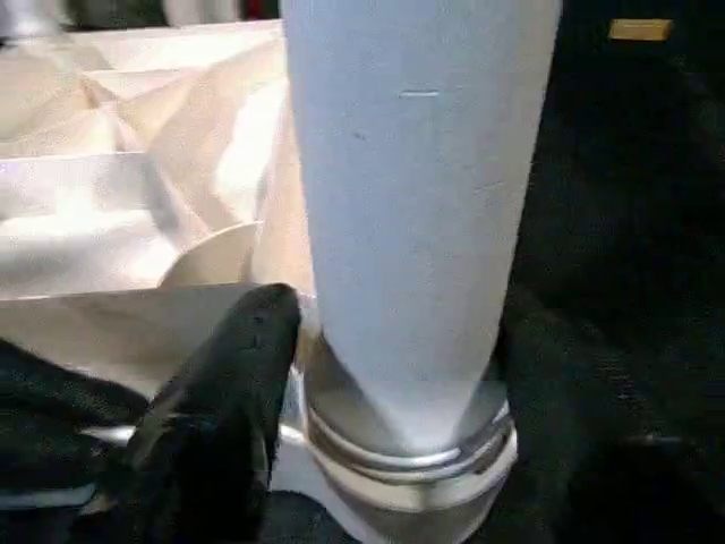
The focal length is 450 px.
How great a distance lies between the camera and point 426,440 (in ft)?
0.30

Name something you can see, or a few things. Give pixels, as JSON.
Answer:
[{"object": "leg", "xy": [414, 204]}]

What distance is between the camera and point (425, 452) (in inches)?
3.66

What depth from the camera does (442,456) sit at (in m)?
0.09

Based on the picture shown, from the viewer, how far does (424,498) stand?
96mm
